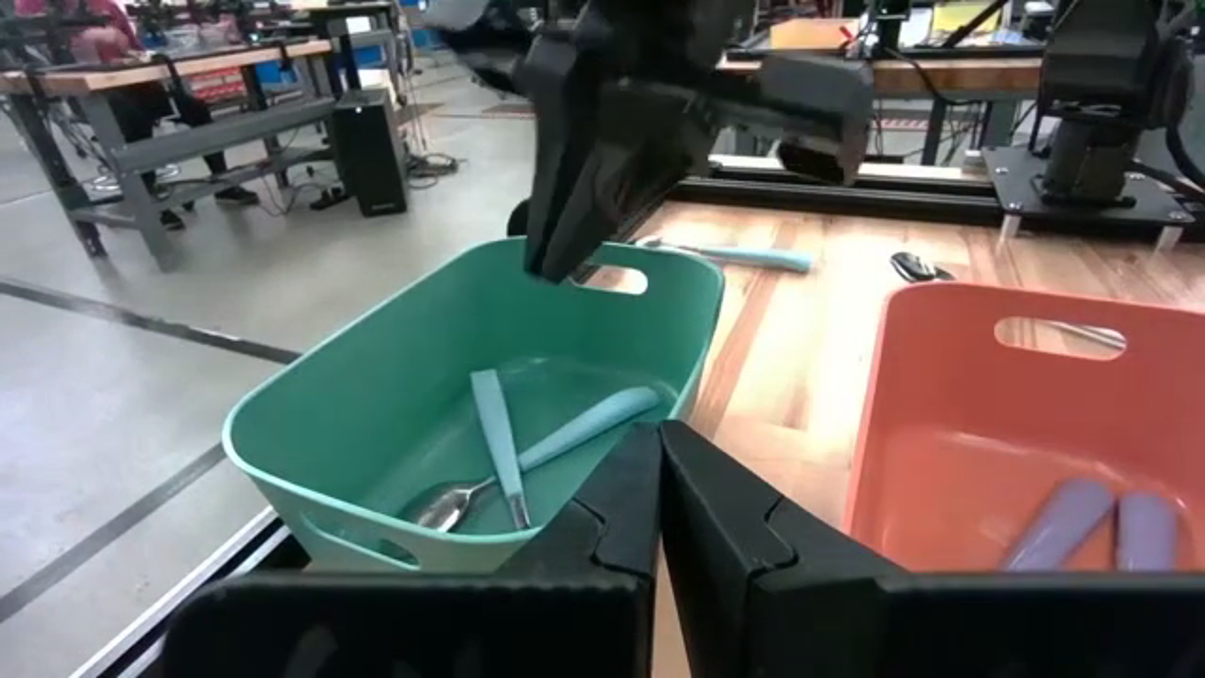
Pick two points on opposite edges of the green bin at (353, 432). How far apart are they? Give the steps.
Real size ≈ 21.7 cm
Edges: (295, 534), (694, 257)
Size in pixels = √((694 − 295)² + (534 − 257)²) = 486 px
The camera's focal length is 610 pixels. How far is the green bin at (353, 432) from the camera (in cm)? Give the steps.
Depth = focal length × real size ÷ size in pixels = 610 × 21.7 ÷ 486 = 27.2 cm
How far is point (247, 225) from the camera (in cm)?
321.7
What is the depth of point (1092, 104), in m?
0.458
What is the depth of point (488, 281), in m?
0.347
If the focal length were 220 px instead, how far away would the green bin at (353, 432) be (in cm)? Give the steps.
Depth = focal length × real size ÷ size in pixels = 220 × 21.7 ÷ 486 = 9.8 cm
